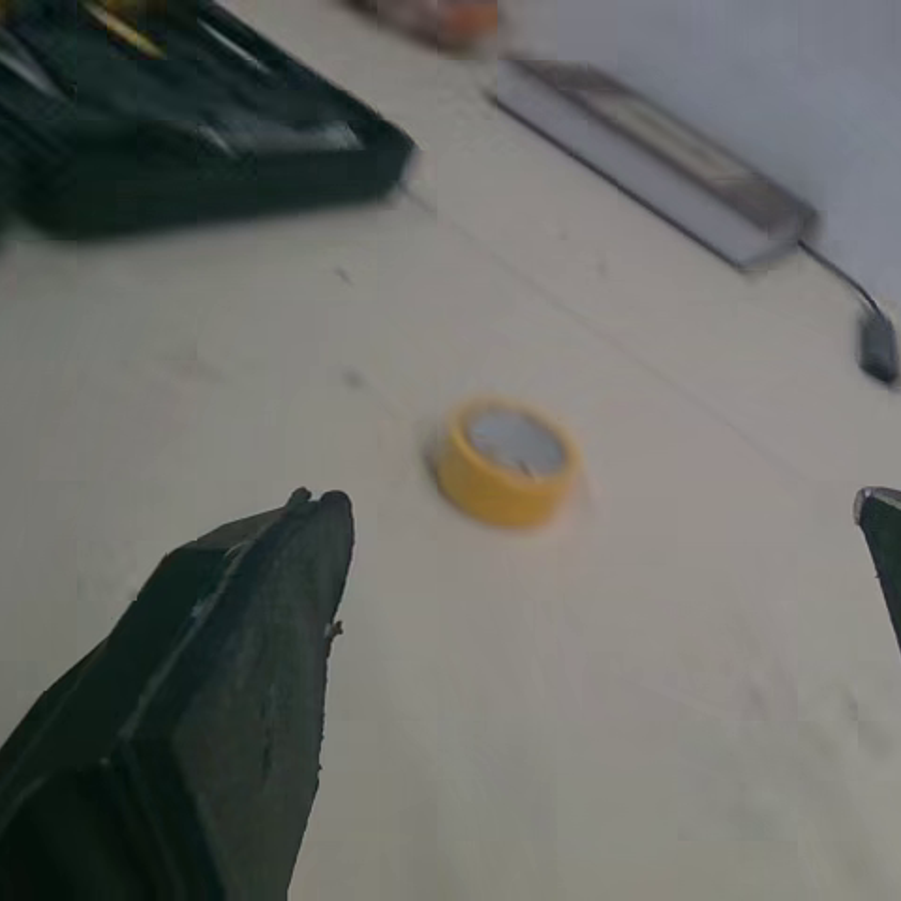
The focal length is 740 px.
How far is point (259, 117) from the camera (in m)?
0.337
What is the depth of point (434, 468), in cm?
24.4
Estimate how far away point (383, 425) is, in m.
0.249
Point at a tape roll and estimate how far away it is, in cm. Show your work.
Pixel: (505, 460)
Endpoints: (444, 441), (569, 487)
Size in the image = √((569 − 444)² + (487 − 441)²) = 133 px
Actual size ≈ 4.3 cm
Distance = focal length × actual size / size in the image = 740 × 4.3 / 133 = 23.9 cm
